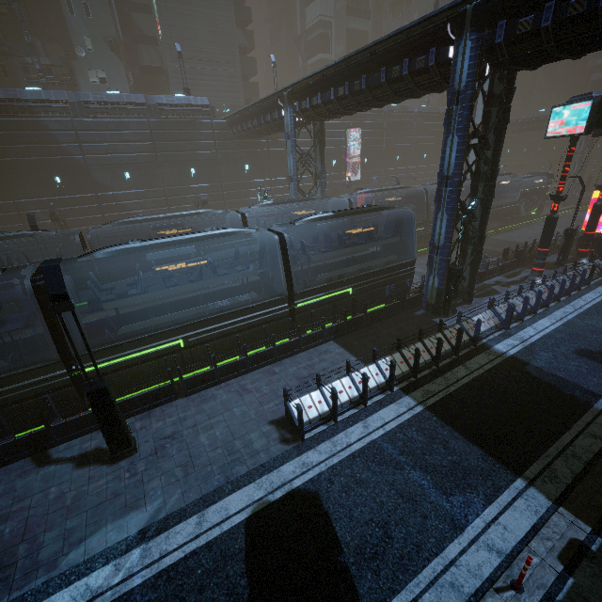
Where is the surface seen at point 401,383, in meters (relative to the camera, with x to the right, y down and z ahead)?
(3.58, 2.94, 10.76)

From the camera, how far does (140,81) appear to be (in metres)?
37.8

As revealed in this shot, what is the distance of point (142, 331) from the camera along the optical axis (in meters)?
12.6

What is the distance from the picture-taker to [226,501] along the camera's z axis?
7.33 meters

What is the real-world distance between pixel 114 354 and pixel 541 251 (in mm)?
22278

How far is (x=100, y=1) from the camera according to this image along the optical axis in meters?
32.7

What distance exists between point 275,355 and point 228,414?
10.1ft

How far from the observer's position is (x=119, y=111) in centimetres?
2723

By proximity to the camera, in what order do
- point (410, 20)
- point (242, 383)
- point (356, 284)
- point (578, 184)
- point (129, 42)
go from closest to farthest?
point (242, 383) → point (356, 284) → point (129, 42) → point (578, 184) → point (410, 20)

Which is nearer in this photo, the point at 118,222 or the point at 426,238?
the point at 118,222

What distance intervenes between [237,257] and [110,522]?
9747mm

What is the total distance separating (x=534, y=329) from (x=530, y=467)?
803 cm

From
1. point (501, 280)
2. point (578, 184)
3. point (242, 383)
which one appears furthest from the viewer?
point (578, 184)

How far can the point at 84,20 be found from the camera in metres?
32.5

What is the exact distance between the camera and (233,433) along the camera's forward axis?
9.22 meters

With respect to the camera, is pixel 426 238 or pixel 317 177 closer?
pixel 317 177

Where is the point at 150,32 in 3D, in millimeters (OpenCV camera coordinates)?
(-18318, -32788, 36750)

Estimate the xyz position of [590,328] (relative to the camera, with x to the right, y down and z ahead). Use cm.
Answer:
(1280, 123, 1332)

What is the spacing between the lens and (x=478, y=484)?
24.1 ft

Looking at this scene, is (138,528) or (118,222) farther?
(118,222)

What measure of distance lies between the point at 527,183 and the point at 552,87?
231 ft

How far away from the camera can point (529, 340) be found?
12.7m

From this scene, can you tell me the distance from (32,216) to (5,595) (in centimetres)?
1842
